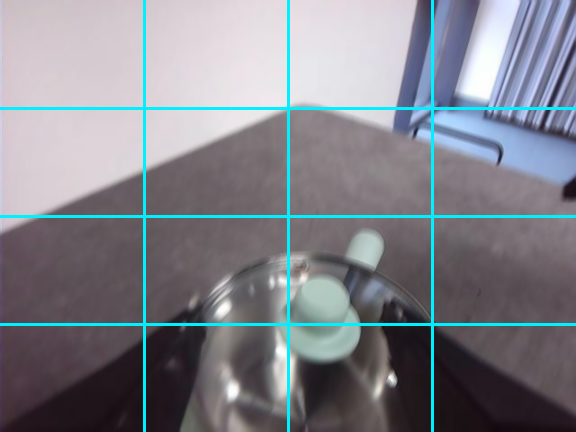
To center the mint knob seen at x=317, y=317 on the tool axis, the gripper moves 1.2 centimetres right and 5.9 centimetres down.
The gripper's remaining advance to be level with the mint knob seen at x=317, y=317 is 7.6 centimetres.
